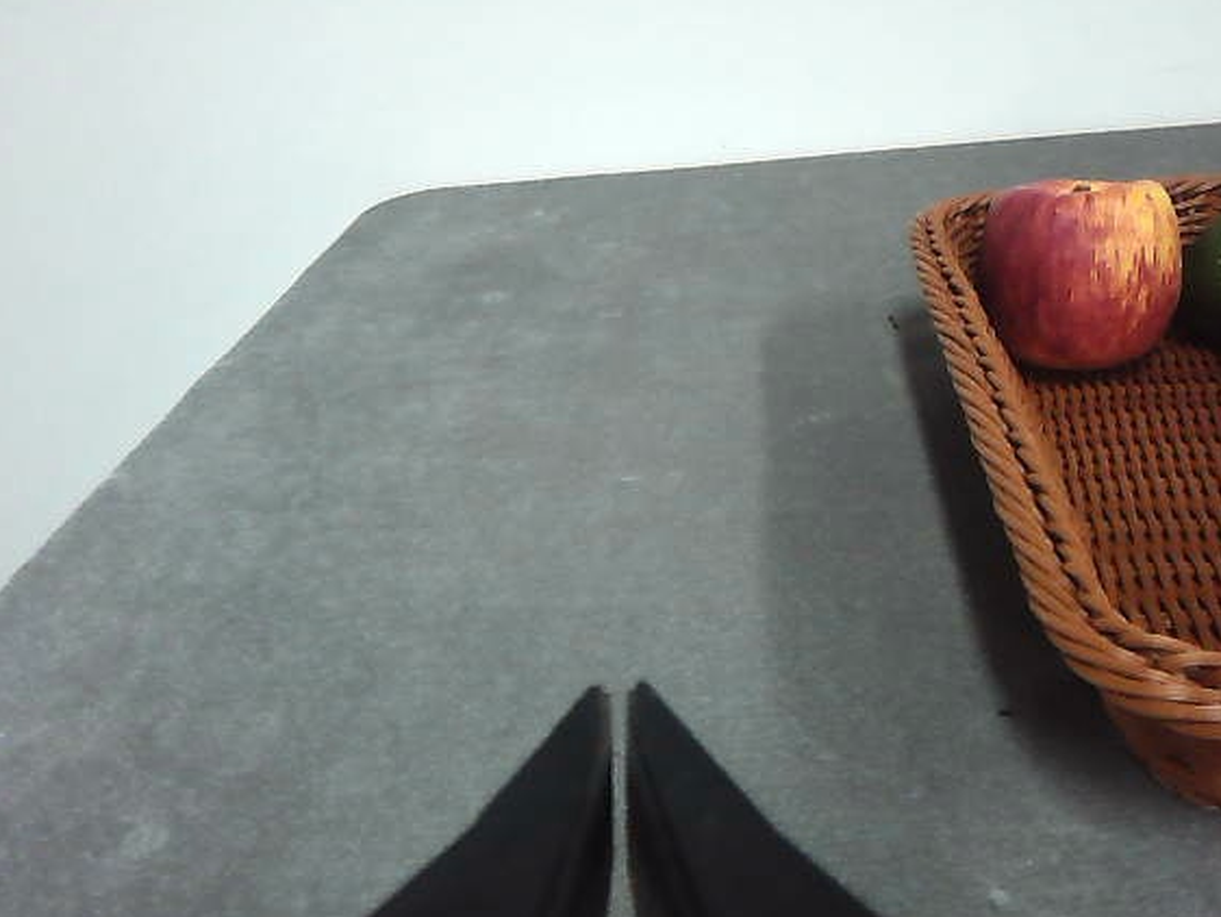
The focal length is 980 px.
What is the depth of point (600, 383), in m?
0.444
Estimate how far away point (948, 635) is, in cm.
28.8
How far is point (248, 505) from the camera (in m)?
0.389
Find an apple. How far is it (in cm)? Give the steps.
Position in the image: (1078, 253)
Opposite edges: (1081, 181), (1081, 368)
Apparent span = 368 - 181 = 187 px
True span ≈ 6.6 cm
Distance = focal length · true span / apparent span = 980 · 6.6 / 187 = 34.6 cm
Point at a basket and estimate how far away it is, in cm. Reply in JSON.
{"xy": [1137, 476], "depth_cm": 32.3}
